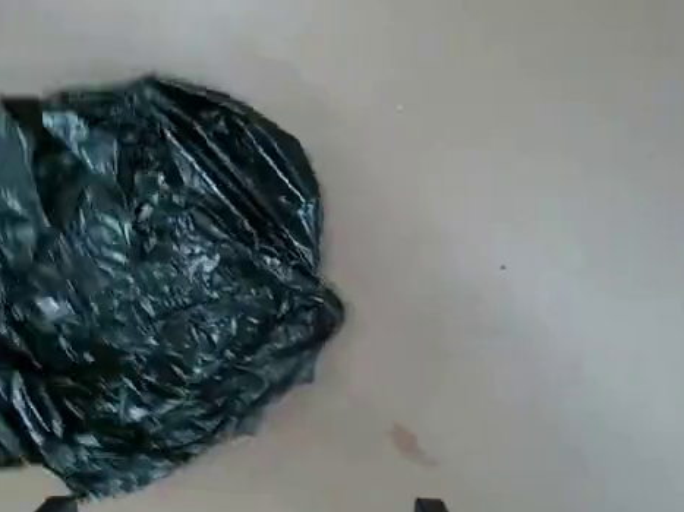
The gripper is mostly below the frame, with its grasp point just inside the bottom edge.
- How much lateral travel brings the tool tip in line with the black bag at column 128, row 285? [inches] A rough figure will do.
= left 5
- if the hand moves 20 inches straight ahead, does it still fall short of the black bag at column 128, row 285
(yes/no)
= No.
